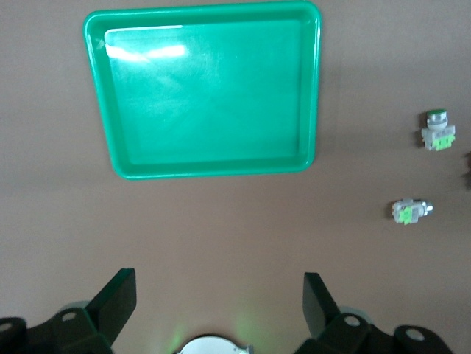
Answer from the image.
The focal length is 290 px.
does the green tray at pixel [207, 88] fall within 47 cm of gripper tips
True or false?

True

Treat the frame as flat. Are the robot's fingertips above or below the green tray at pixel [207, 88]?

Below

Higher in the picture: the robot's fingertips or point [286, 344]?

The robot's fingertips

